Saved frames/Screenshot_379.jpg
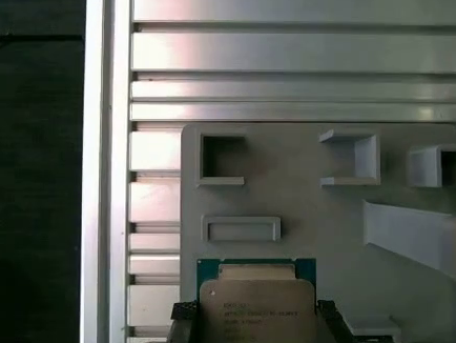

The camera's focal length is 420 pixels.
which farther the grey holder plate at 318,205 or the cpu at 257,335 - The grey holder plate.
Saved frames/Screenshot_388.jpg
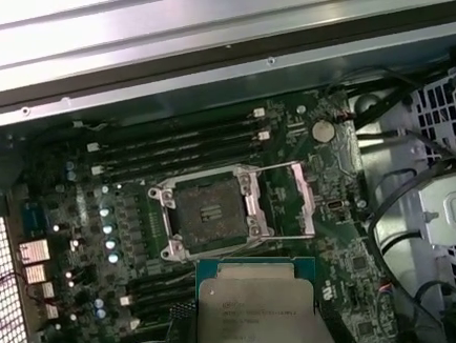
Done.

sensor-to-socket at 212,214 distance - 38 cm.
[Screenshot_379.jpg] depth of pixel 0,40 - 103 cm.
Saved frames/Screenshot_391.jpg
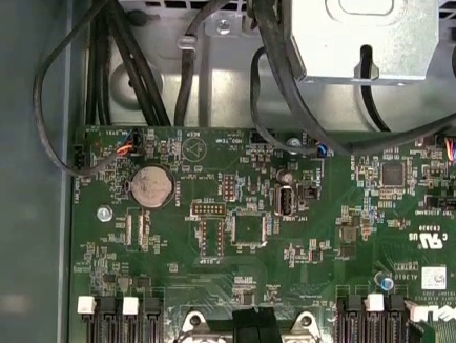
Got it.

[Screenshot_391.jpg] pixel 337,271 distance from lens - 21 cm.
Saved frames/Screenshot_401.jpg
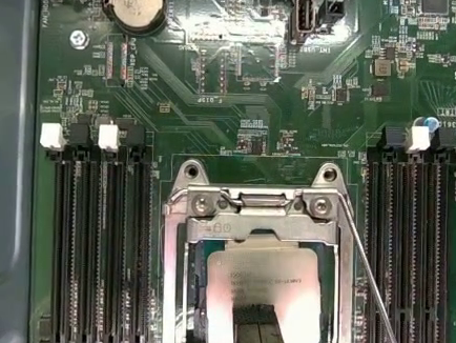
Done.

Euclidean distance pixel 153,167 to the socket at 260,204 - 4 cm.
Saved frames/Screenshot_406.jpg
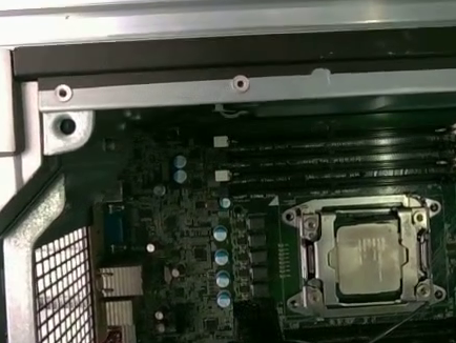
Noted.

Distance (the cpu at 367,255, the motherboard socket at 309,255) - 4 cm.
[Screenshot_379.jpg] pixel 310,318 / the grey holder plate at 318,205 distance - 17 cm.
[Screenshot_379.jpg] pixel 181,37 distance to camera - 33 cm.
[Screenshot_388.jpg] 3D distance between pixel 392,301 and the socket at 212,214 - 18 cm.
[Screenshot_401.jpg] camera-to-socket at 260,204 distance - 16 cm.
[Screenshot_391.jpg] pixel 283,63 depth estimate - 14 cm.
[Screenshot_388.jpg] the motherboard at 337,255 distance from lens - 38 cm.
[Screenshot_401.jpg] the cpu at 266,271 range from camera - 16 cm.
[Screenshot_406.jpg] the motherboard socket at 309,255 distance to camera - 26 cm.
